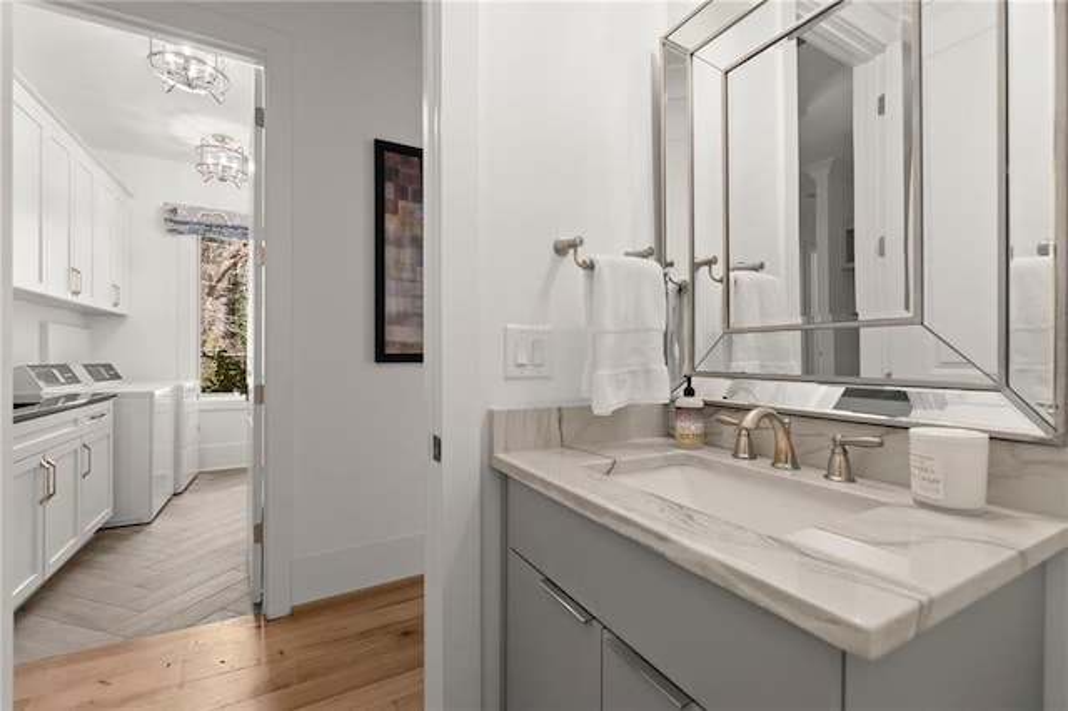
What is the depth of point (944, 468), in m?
0.74
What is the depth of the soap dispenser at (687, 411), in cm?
128.0
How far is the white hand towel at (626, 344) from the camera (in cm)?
122.8
